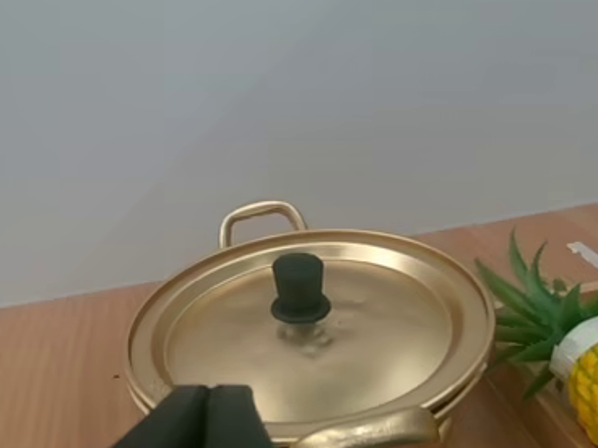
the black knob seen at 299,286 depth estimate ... 279 mm
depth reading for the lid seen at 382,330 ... 277 mm
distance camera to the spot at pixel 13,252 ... 463 mm
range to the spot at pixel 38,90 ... 420 mm
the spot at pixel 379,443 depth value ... 195 mm
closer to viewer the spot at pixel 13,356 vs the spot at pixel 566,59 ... the spot at pixel 13,356
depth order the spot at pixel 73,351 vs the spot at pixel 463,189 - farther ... the spot at pixel 463,189
